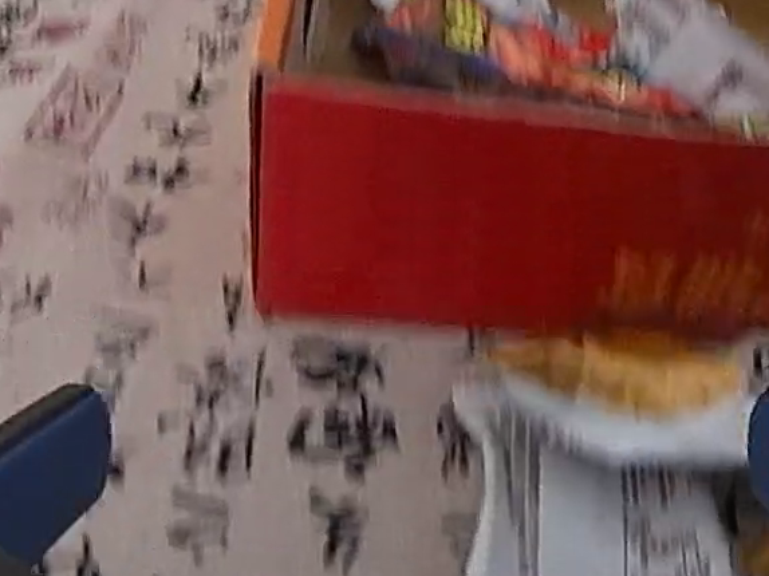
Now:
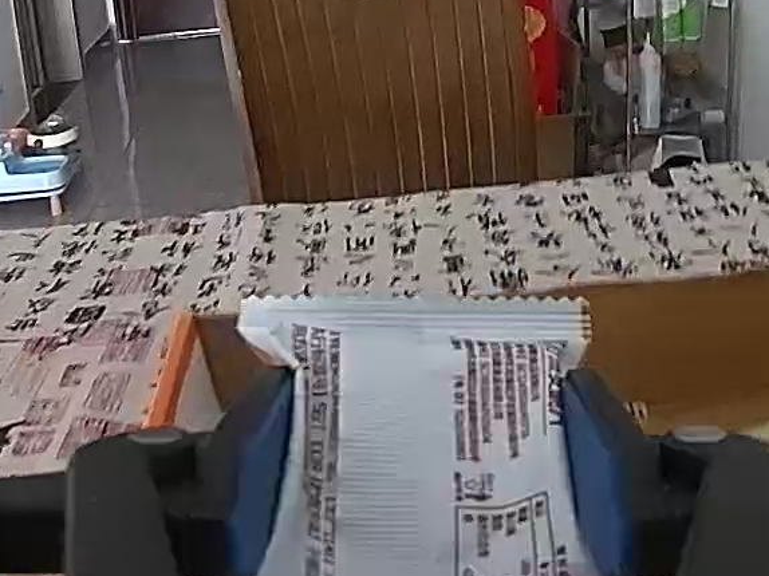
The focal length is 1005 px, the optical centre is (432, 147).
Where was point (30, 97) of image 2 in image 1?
out of view
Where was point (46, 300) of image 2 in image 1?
out of view
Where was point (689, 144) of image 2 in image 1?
out of view
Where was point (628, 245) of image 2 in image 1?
out of view
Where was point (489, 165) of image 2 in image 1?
out of view
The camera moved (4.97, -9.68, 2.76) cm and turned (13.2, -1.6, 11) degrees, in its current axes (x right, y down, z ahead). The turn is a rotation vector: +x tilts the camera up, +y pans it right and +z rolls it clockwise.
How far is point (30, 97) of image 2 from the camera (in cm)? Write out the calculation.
Same point in image 1: out of view, so can't triangulate
Depth by eye ≈ 339.9 cm
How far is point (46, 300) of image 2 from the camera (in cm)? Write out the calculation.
Same point in image 1: out of view, so can't triangulate
Depth by eye ≈ 55.3 cm
